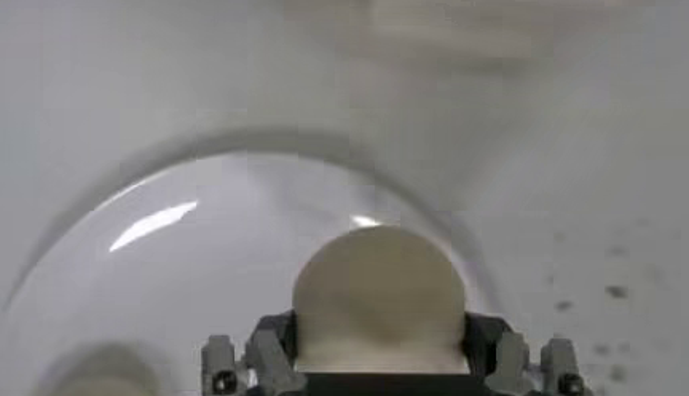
Operator: Are the camera and the spot at (168, 75) less than 21 centimeters apart? Yes or no?
Robot: No.
Operator: Tell me the distance between the camera and the spot at (110, 150).
Robot: 35.2 centimeters.
Operator: How far do you reckon the spot at (188, 285) is from the spot at (622, 216)?
Robot: 31.2 centimeters.
Operator: Can you tell how far the spot at (321, 106) is from the camera?
Robot: 36.8 centimeters.
